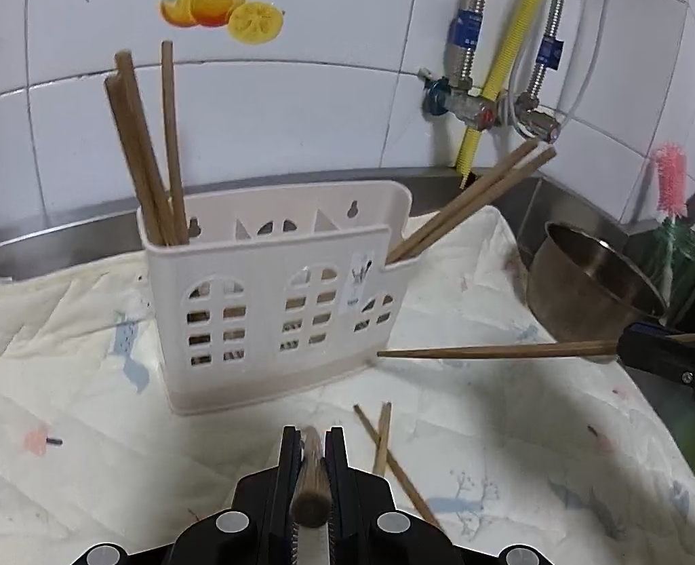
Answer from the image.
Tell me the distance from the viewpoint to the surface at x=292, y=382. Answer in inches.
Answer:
12.2
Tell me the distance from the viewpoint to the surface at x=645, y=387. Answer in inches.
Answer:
16.4
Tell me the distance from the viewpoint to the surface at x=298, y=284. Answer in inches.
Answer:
10.0
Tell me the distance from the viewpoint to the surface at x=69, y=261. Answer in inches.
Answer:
10.6
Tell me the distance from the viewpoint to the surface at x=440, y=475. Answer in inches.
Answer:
10.9
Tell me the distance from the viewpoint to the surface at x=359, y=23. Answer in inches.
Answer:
12.9
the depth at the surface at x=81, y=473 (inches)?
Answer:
8.5
